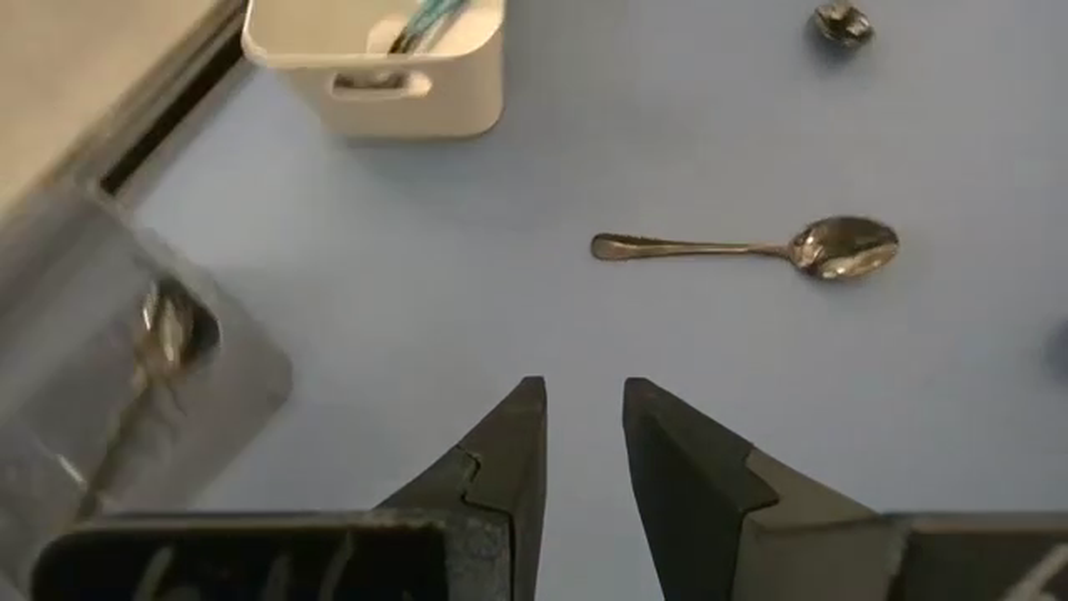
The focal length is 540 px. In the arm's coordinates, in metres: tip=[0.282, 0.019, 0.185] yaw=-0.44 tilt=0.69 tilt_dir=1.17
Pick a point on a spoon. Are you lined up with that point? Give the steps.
Spoon: pixel (843, 247)
Going straight down, the gripper lands at: (570, 462)
Gap right in the picture ≈ 0.160 m
Gap up in the picture ≈ 0.117 m
Picture right, in the arm's axes = (cos(yaw), sin(yaw)) = (cos(-0.44), sin(-0.44)) = (0.905, -0.426)
Picture up, in the arm's axes = (-sin(yaw), cos(yaw)) = (0.426, 0.905)
Move = gap right × picture right + gap up × picture up = 0.160 × (0.905, -0.426) + 0.117 × (0.426, 0.905) = (0.195, 0.038) m
New position = tip + move = (0.282, 0.019) + (0.195, 0.038) = (0.477, 0.057) m
Distance to move = √(0.195² + 0.038²) = 0.199 m
Lined up (within 0.02 m)? 0.199 ≥ 0.02, so no
